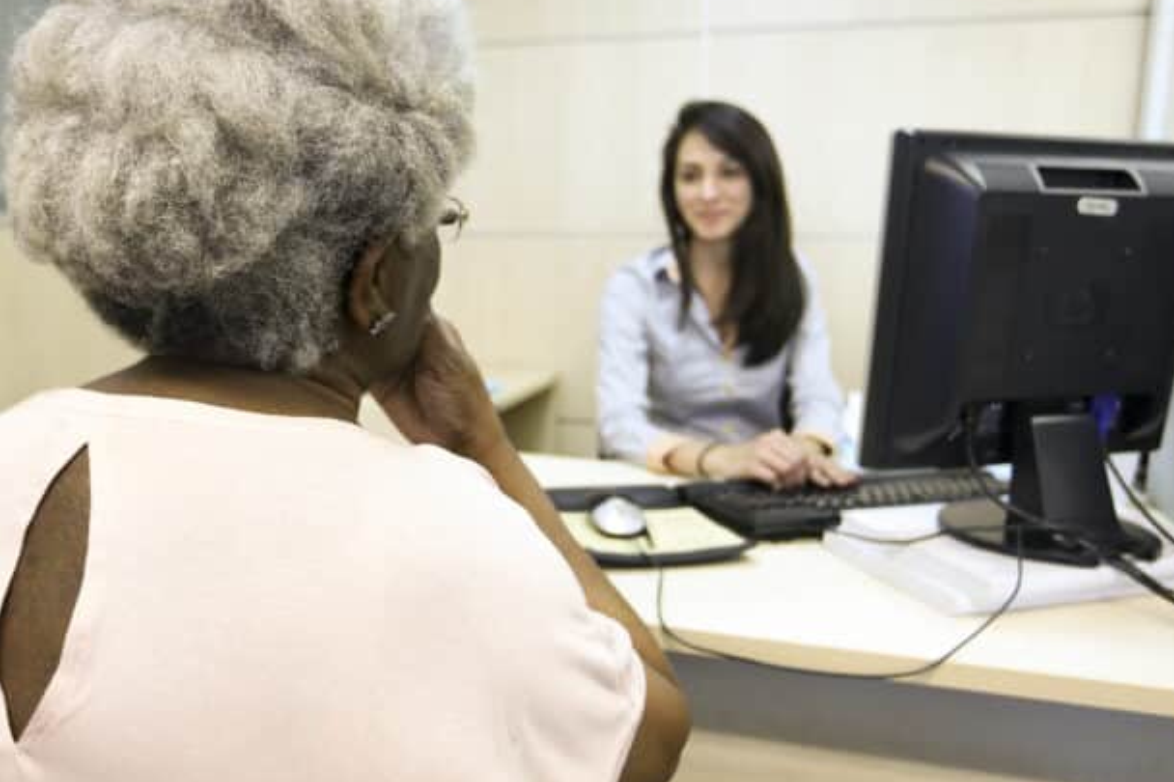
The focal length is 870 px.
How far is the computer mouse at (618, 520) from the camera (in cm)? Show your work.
Opposite edges: (588, 521), (647, 521)
Actual size ≈ 8.0 cm
Size in the image = 647 − 588 = 59 px
Distance from the camera = focal length × actual size ÷ size in the image = 870 × 8.0 ÷ 59 = 118.0 cm
